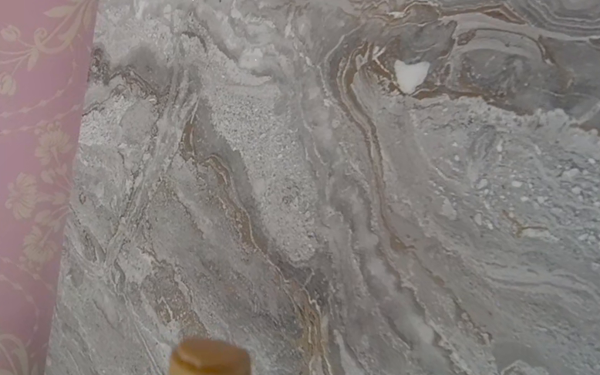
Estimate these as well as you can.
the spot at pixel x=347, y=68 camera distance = 34.2 cm
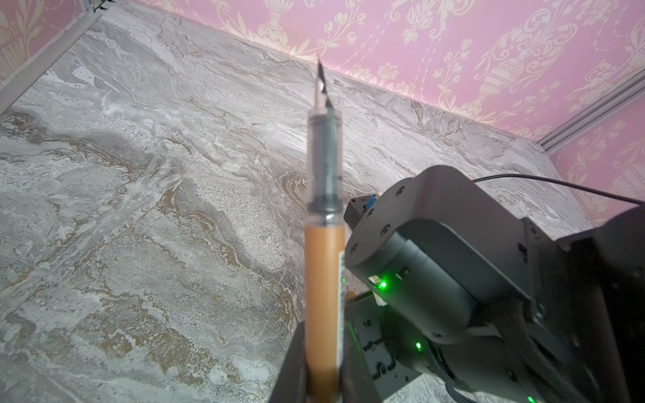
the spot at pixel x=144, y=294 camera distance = 24.2 cm
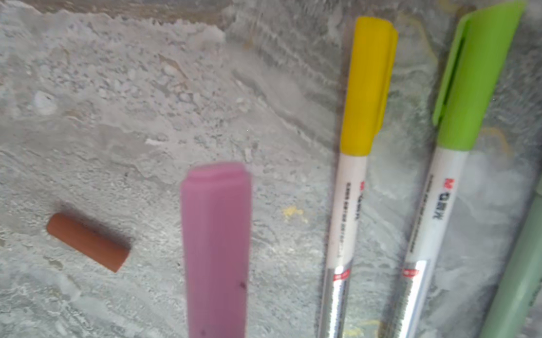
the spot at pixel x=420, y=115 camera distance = 13.4 cm
